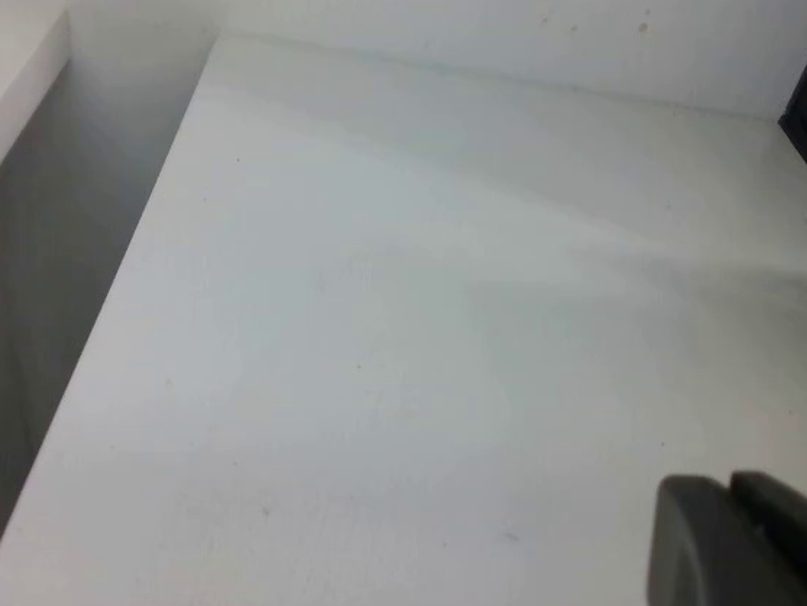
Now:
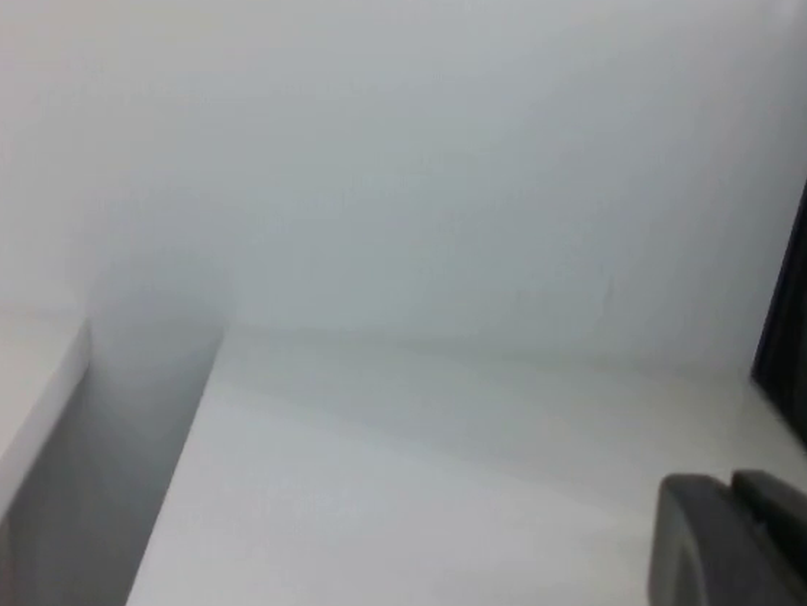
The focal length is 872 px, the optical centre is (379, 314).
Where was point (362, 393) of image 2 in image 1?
[367, 108]
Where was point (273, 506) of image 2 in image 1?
[267, 211]
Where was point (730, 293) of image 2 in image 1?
[776, 28]
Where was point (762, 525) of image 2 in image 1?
on the gripper
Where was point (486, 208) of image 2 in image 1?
out of view
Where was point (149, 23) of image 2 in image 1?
out of view
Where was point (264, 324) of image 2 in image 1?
[262, 28]
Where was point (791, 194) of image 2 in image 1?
out of view
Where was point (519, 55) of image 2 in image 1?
out of view
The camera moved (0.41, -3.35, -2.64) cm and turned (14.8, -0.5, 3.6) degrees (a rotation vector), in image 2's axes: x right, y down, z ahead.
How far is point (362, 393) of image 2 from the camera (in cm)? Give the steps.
In image 1: (367, 108)
Lens distortion: small
Corrected for the turn = (367, 108) rotated by (-14.8, 0.5, -3.6) degrees = (369, 338)
Parallax in y = 338 - 393 = -55 px
Pixels from centre = 338 - 314 = 24 px
Depth = (focal length * move down - pixels from centre * move ahead) / parallax = (872 * (-3.35) - 24 * (-2.64)) / (-55) = (-2921.2 - (-63.36)) / (-55) = -2857.84 / (-55) = 52.0 cm
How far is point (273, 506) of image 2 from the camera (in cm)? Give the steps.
In image 1: (267, 211)
Lens distortion: small
Corrected for the turn = (267, 211) rotated by (-14.8, 0.5, -3.6) degrees = (275, 444)
Parallax in y = 444 - 506 = -62 px
Pixels from centre = 444 - 314 = 130 px
Depth = (focal length * move down - pixels from centre * move ahead) / parallax = (872 * (-3.35) - 130 * (-2.64)) / (-62) = (-2921.2 - (-343.2)) / (-62) = -2578 / (-62) = 41.6 cm
